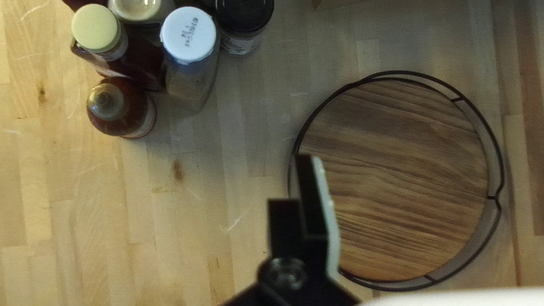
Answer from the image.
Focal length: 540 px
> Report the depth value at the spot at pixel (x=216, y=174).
Approx. 24 inches.
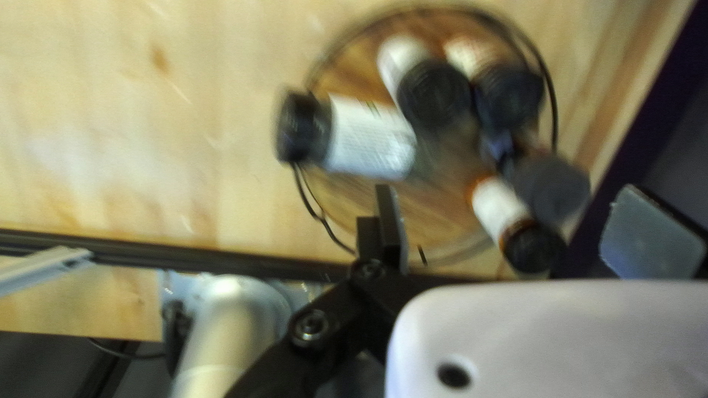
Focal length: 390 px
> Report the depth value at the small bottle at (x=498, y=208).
Approx. 13 inches.
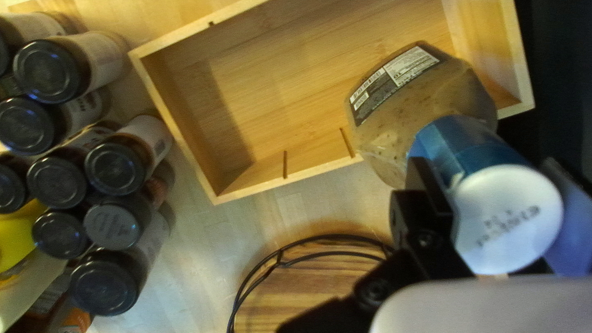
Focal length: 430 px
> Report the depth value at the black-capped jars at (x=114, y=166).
Approx. 13 inches.
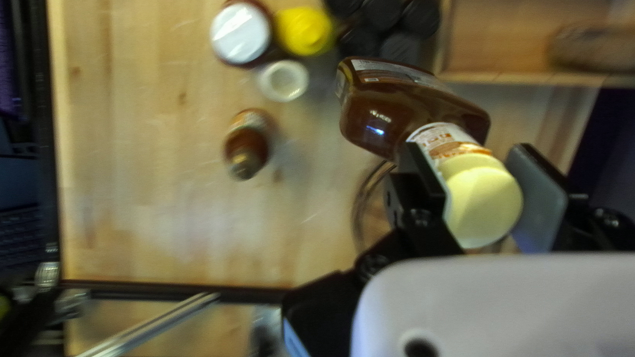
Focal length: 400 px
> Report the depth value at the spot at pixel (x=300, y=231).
Approx. 25 inches.
